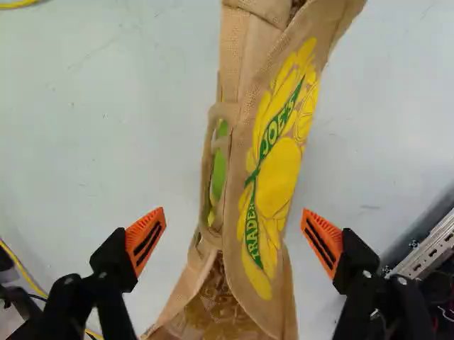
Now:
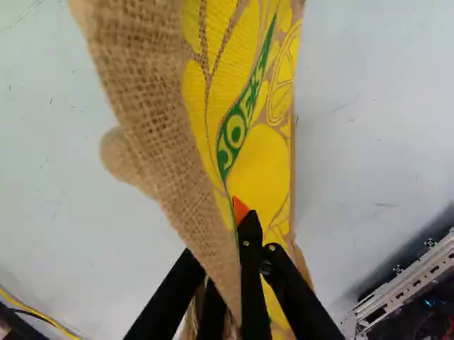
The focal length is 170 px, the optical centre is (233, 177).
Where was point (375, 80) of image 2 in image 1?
[347, 104]
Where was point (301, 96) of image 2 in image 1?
hidden
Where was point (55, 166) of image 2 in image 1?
[98, 165]
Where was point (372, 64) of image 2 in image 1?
[343, 92]
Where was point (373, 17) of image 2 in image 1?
[342, 59]
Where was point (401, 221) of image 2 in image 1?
[384, 223]
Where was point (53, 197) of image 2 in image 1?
[92, 191]
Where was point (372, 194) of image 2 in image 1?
[354, 196]
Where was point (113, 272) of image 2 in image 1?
hidden
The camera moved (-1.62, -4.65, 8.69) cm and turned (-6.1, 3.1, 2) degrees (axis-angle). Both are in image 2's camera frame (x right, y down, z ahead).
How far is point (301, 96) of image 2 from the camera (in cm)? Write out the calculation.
Match in image 1: hidden, so can't triangulate
Estimated depth ≈ 30.8 cm
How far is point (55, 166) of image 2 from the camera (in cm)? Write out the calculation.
Match in image 1: (98, 165)
Lens distortion: too large to triangulate
Estimated depth ≈ 38.5 cm
